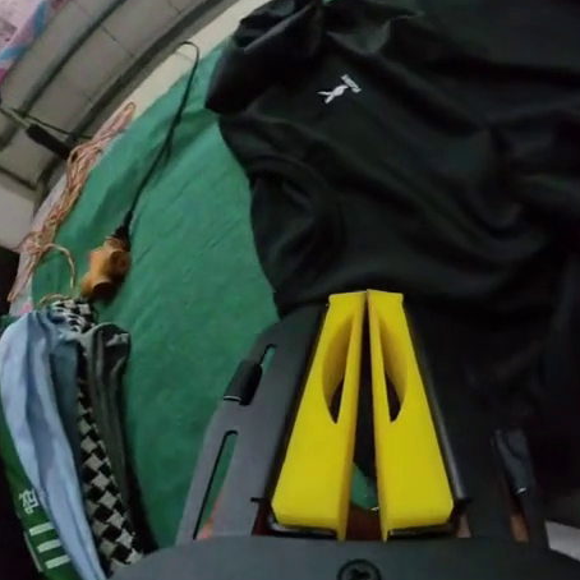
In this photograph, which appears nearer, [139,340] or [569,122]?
[569,122]

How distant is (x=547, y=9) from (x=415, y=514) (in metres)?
0.49

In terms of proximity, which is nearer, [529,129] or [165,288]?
[529,129]

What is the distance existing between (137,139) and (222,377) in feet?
1.56

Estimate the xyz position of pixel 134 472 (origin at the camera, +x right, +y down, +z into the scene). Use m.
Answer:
(-0.189, 0.204, 0.372)

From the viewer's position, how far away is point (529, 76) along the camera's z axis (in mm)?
255

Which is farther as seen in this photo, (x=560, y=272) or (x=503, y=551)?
(x=560, y=272)

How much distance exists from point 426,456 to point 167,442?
0.36 metres

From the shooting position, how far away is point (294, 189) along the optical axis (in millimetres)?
348

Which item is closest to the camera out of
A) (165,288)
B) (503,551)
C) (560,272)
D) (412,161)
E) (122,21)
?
(503,551)

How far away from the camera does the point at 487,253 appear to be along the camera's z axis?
230mm

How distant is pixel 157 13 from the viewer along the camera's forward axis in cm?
100.7

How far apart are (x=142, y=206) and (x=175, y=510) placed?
425 mm

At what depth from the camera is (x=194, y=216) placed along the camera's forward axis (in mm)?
444

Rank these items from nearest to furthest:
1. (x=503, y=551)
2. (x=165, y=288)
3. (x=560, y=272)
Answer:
(x=503, y=551), (x=560, y=272), (x=165, y=288)

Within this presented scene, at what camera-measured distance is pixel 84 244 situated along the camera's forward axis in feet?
1.98

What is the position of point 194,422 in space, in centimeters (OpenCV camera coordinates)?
(-10.0, 13.1, 34.8)

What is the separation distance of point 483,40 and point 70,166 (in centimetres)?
81.9

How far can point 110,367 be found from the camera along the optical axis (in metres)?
0.42

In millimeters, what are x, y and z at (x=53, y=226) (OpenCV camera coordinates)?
(-504, -131, 677)

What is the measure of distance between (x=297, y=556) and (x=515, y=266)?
0.24 m

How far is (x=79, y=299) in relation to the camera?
50.5 cm

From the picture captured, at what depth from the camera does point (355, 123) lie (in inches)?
13.39
